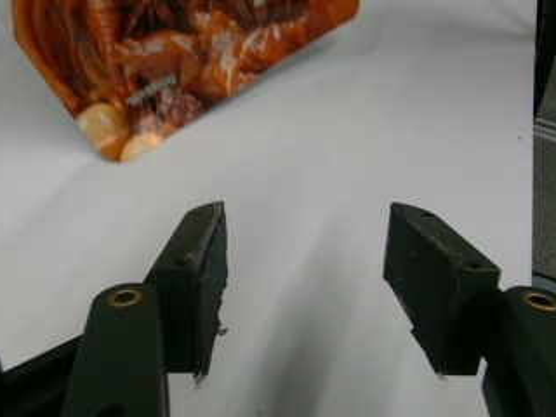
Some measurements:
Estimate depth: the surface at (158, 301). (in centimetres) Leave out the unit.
6.7

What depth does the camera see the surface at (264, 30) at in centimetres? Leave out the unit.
19.8

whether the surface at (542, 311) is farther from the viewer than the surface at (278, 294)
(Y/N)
N

